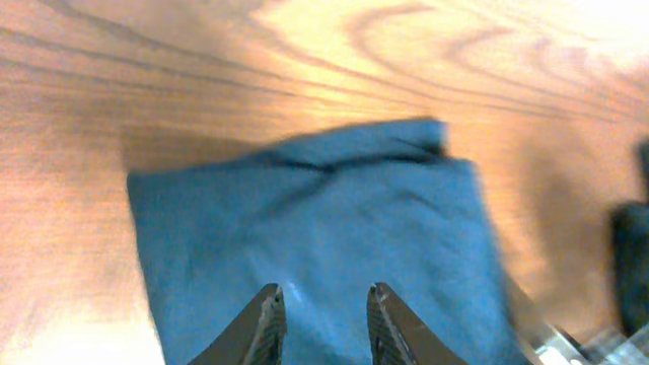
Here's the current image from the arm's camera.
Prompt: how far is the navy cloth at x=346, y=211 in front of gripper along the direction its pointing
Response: 14.0 centimetres.

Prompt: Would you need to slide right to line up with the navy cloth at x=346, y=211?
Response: Yep.

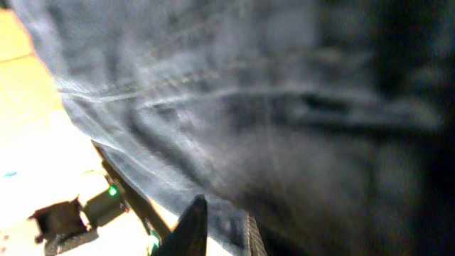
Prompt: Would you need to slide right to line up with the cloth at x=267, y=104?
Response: Yep.

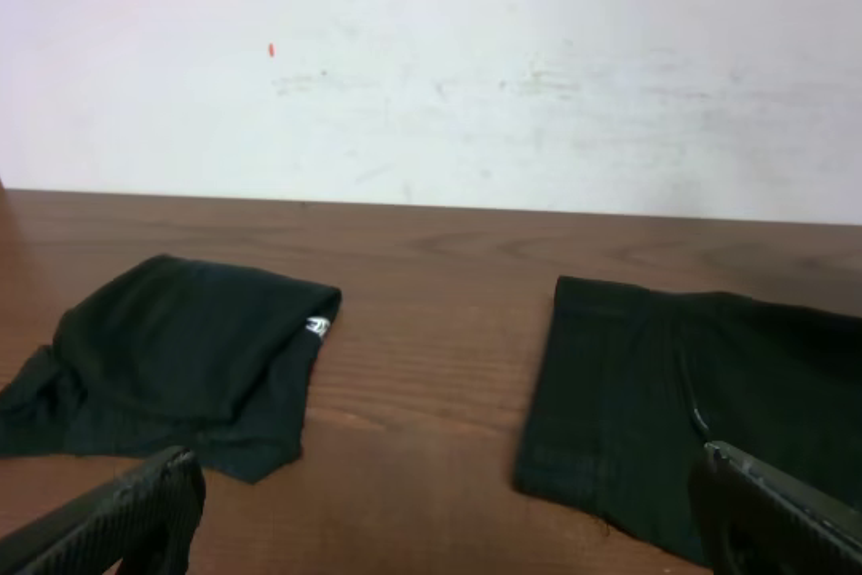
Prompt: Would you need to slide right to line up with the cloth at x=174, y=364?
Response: Nope.

